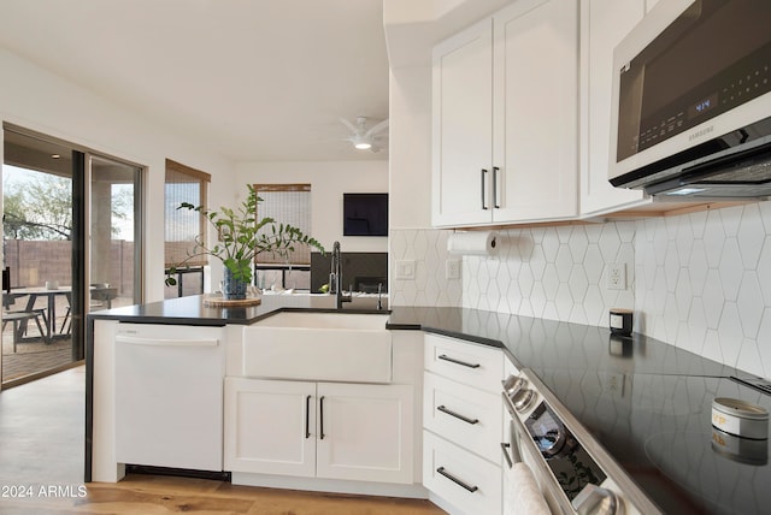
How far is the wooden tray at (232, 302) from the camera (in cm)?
247.9
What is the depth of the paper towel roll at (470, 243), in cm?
212.9
